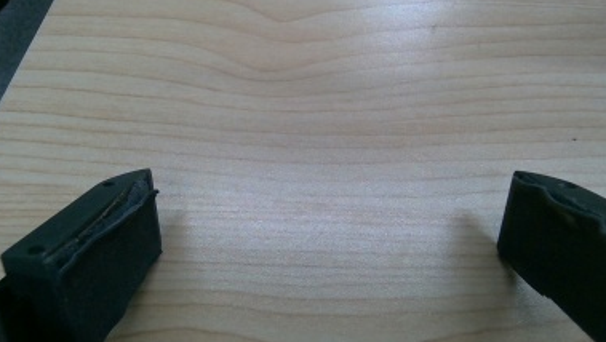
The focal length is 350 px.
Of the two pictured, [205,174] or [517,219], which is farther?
[205,174]

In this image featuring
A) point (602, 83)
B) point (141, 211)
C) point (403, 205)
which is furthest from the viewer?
point (602, 83)

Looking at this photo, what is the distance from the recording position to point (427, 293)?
91 mm

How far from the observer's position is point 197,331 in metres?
0.086

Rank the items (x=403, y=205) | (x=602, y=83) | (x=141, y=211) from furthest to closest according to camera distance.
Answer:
(x=602, y=83) → (x=403, y=205) → (x=141, y=211)

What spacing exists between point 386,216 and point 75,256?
76 millimetres

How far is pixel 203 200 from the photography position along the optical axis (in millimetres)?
101

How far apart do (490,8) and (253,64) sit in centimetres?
9.5

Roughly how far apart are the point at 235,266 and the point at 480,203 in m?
0.072

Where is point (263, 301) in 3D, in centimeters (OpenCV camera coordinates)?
(-1.0, 3.4, 8.9)

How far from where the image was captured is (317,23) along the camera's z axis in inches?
5.21

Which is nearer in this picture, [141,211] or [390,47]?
[141,211]

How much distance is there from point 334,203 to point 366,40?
0.214 ft

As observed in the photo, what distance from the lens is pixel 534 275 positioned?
75 millimetres

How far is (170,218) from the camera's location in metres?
0.098

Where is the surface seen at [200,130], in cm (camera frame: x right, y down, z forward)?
(-3.3, -1.3, 11.1)

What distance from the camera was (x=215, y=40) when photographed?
0.419 ft

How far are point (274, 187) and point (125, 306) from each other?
4.9cm

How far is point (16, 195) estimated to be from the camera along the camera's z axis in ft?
0.328

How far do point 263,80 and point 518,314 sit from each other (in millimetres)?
102

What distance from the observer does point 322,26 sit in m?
0.131

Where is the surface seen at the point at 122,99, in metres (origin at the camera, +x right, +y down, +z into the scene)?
(-0.061, -0.024, 0.116)

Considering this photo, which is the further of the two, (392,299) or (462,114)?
(462,114)
